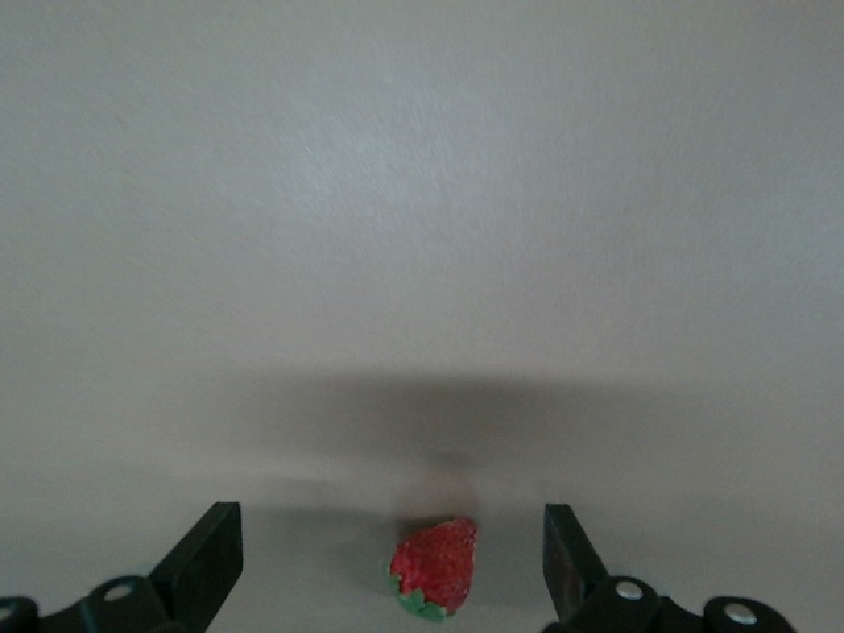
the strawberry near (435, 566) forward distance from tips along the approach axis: 0.2 in
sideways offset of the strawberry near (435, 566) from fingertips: right by 0.5 in
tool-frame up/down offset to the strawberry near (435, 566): down by 0.8 in
